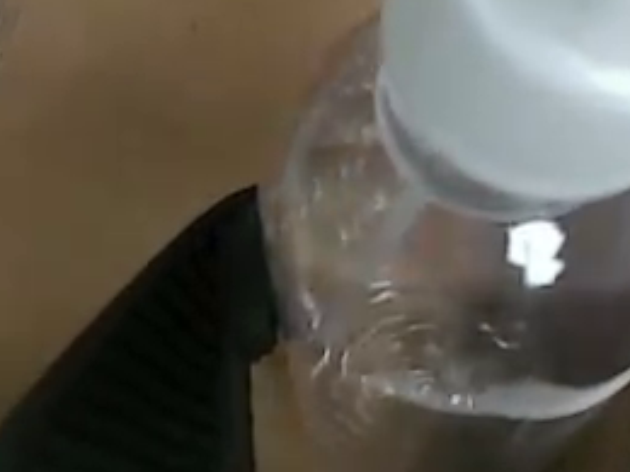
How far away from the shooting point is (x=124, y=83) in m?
0.200

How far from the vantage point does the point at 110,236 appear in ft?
0.642

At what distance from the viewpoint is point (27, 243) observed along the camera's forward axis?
0.196m

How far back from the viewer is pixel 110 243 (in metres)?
0.195

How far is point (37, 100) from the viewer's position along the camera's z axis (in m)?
0.200

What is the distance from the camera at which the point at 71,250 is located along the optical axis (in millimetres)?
195

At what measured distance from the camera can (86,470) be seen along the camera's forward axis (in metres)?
0.096

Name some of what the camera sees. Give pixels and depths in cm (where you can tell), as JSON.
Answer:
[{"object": "clear bottle", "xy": [437, 349]}, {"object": "box", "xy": [219, 8], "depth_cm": 20.2}]
